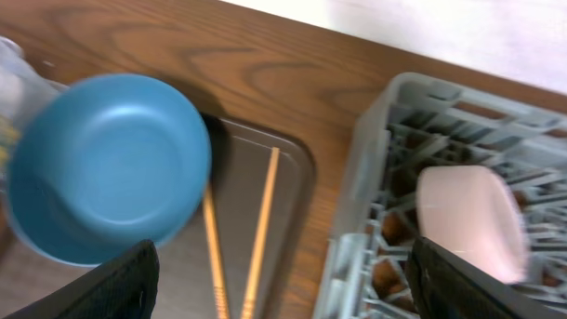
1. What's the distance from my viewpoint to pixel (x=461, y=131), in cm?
35.1
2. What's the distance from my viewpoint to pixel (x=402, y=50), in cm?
42.4
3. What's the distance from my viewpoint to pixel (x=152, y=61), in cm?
39.6
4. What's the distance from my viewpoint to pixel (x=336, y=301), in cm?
26.5
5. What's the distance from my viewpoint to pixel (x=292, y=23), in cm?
42.7
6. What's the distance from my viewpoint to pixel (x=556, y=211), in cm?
34.6
